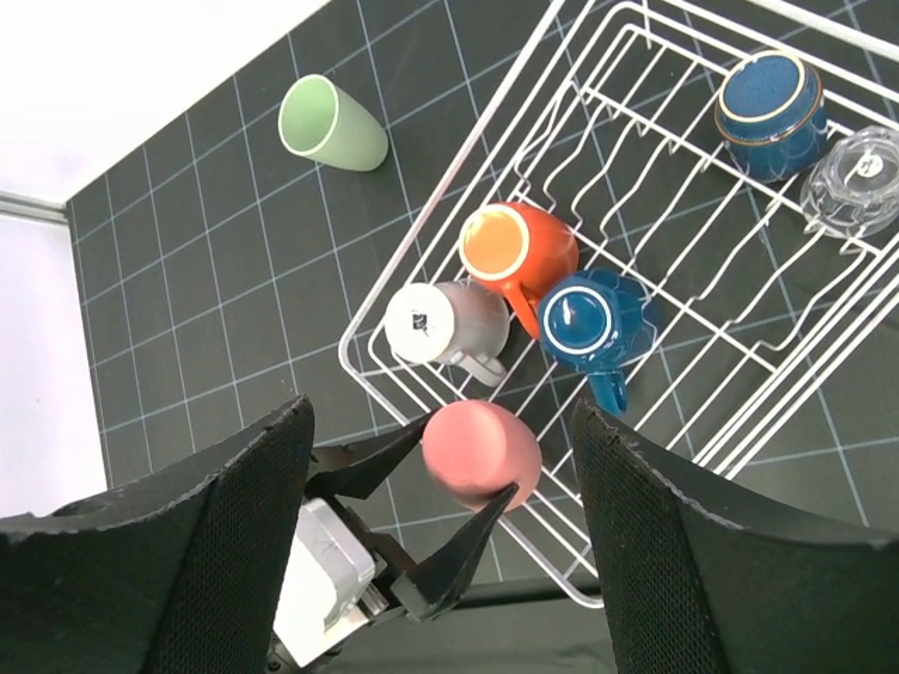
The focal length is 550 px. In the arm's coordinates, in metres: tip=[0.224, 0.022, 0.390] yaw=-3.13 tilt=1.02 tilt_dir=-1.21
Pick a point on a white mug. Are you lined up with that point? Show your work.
White mug: at (454, 322)
Spot straight below the gripper: (657, 377)
Offset right in the picture ≈ -0.137 m
Offset up in the picture ≈ 0.044 m
Picture right, in the arm's axes = (cos(yaw), sin(yaw)) = (cos(-3.13), sin(-3.13)) = (-1.000, -0.012)
Picture up, in the arm's axes = (-sin(yaw), cos(yaw)) = (0.012, -1.000)
Move = offset right × picture right + offset up × picture up = -0.137 × (-1.000, -0.012) + 0.044 × (0.012, -1.000) = (0.138, -0.042) m
New position = tip + move = (0.224, 0.022) + (0.138, -0.042) = (0.362, -0.020) m
Distance to move = √(0.138² + (-0.042)²) = 0.144 m
Lined up (within 0.02 m)? 0.144 ≥ 0.02, so no
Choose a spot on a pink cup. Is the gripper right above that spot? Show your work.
Pink cup: at (479, 450)
Spot straight below the gripper: (657, 377)
Offset right in the picture ≈ -0.070 m
Offset up in the picture ≈ -0.041 m
Picture right, in the arm's axes = (cos(yaw), sin(yaw)) = (cos(-3.13), sin(-3.13)) = (-1.000, -0.012)
Picture up, in the arm's axes = (-sin(yaw), cos(yaw)) = (0.012, -1.000)
Move = offset right × picture right + offset up × picture up = -0.070 × (-1.000, -0.012) + (-0.041) × (0.012, -1.000) = (0.070, 0.042) m
New position = tip + move = (0.224, 0.022) + (0.070, 0.042) = (0.294, 0.064) m
Distance to move = √(0.070² + 0.042²) = 0.082 m
Lined up (within 0.02 m)? 0.082 ≥ 0.02, so no
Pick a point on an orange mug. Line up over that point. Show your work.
Orange mug: at (516, 249)
Spot straight below the gripper: (657, 377)
Offset right in the picture ≈ -0.080 m
Offset up in the picture ≈ 0.096 m
Picture right, in the arm's axes = (cos(yaw), sin(yaw)) = (cos(-3.13), sin(-3.13)) = (-1.000, -0.012)
Picture up, in the arm's axes = (-sin(yaw), cos(yaw)) = (0.012, -1.000)
Move = offset right × picture right + offset up × picture up = -0.080 × (-1.000, -0.012) + 0.096 × (0.012, -1.000) = (0.081, -0.095) m
New position = tip + move = (0.224, 0.022) + (0.081, -0.095) = (0.305, -0.073) m
Distance to move = √(0.081² + (-0.095)²) = 0.125 m
Lined up before moving (within 0.02 m)? 0.125 ≥ 0.02, so no
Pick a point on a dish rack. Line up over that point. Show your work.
Dish rack: at (594, 132)
Spot straight below the gripper: (657, 377)
Offset right in the picture ≈ -0.052 m
Offset up in the picture ≈ 0.228 m
Picture right, in the arm's axes = (cos(yaw), sin(yaw)) = (cos(-3.13), sin(-3.13)) = (-1.000, -0.012)
Picture up, in the arm's axes = (-sin(yaw), cos(yaw)) = (0.012, -1.000)
Move = offset right × picture right + offset up × picture up = -0.052 × (-1.000, -0.012) + 0.228 × (0.012, -1.000) = (0.055, -0.227) m
New position = tip + move = (0.224, 0.022) + (0.055, -0.227) = (0.279, -0.205) m
Distance to move = √(0.055² + (-0.227)²) = 0.234 m
Lined up before moving (within 0.02 m)? 0.234 ≥ 0.02, so no
